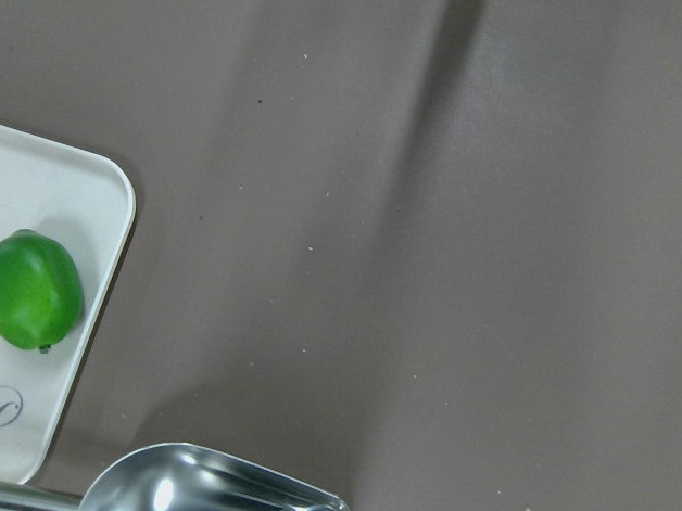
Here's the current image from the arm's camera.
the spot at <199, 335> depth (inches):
12.5
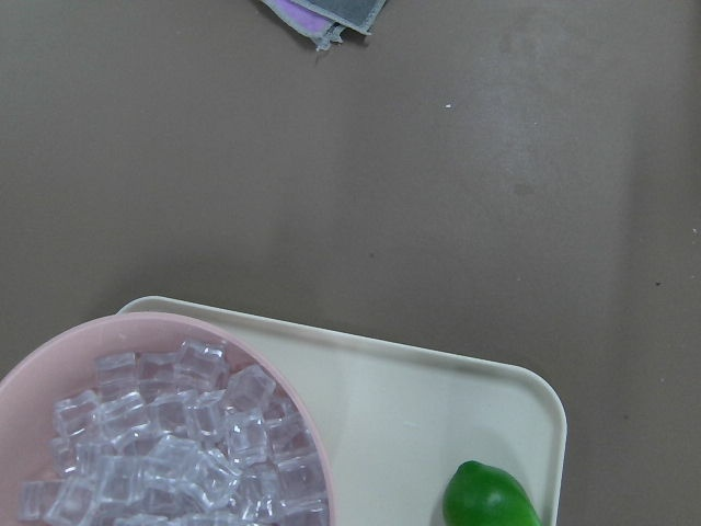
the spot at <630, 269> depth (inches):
13.0
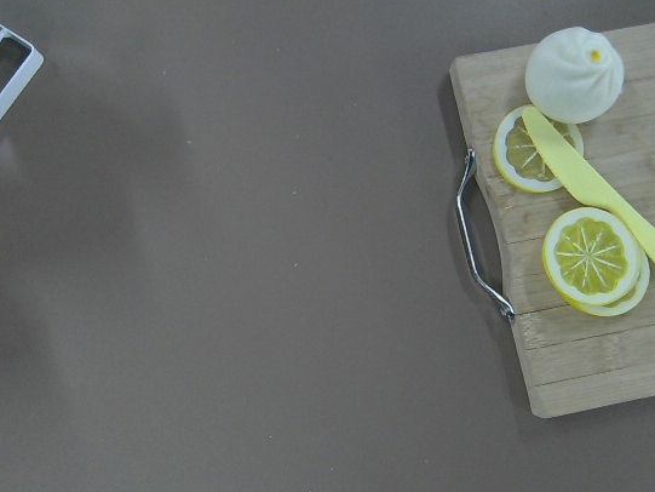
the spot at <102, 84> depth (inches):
15.3
